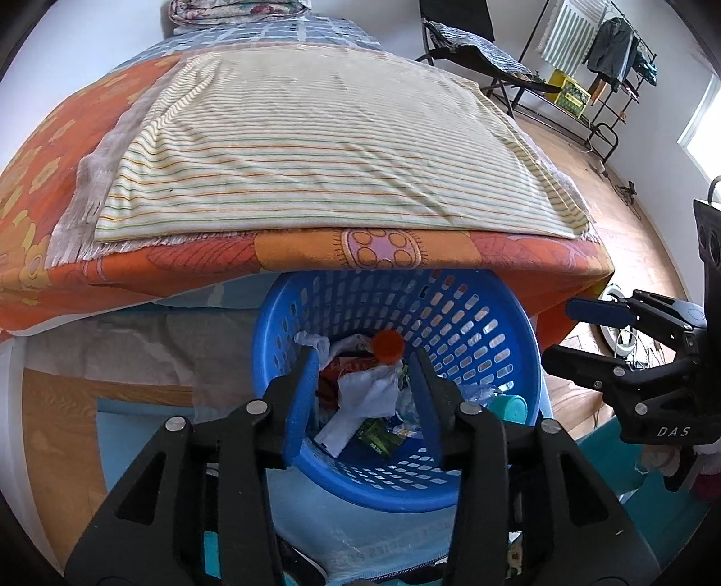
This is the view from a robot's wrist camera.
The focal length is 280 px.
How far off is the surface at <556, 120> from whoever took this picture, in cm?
172.7cm
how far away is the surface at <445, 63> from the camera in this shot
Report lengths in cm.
141.9cm
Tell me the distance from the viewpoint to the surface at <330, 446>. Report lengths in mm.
319mm
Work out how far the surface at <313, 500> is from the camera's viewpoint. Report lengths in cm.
31.0cm
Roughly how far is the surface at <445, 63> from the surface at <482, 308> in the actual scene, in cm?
199.3cm
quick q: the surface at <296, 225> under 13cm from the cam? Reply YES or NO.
NO
